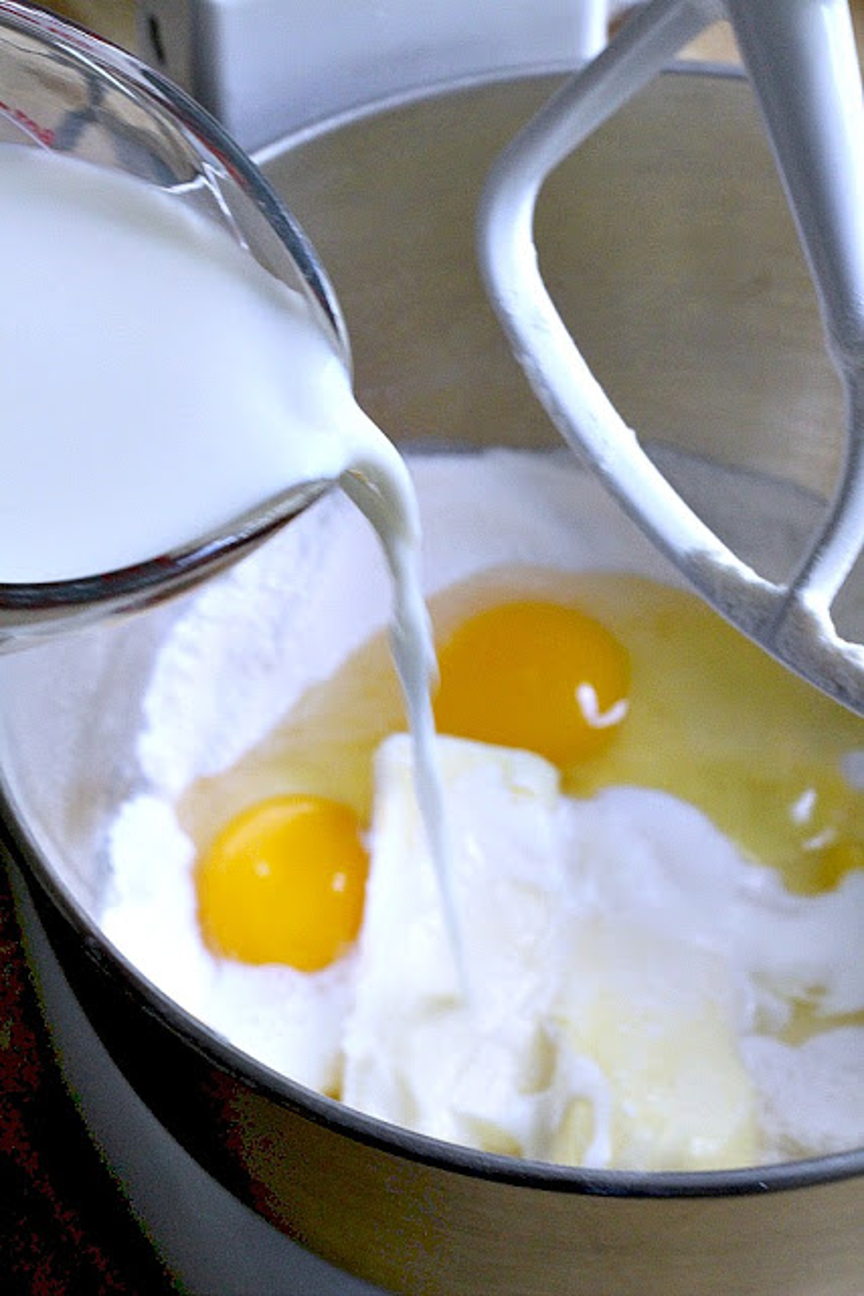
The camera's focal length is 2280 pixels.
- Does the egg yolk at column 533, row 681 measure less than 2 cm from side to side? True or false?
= false
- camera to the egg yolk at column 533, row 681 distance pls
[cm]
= 48
